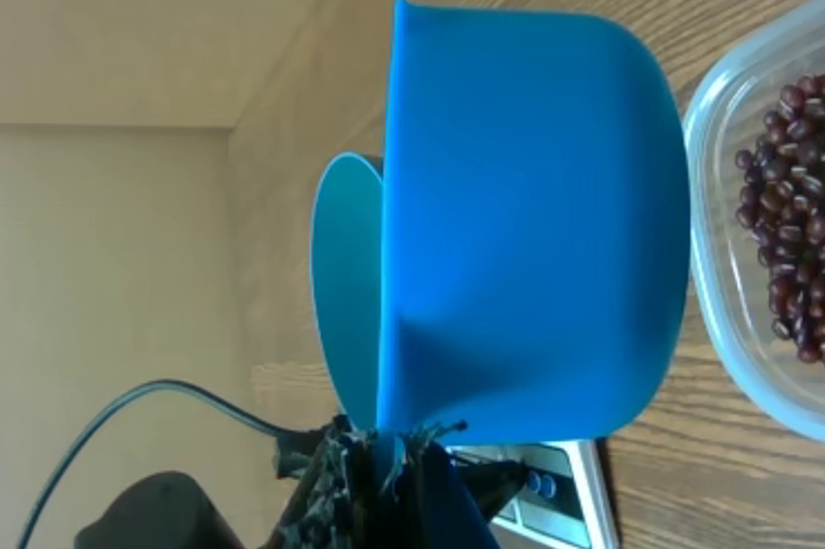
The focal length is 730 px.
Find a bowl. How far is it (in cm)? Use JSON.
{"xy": [344, 290], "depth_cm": 49.1}
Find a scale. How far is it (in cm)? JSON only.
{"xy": [554, 485], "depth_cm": 39.6}
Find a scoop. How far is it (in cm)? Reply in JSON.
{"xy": [532, 236], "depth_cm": 9.2}
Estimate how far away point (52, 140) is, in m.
1.05
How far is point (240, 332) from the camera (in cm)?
118.4
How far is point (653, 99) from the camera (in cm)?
10.1
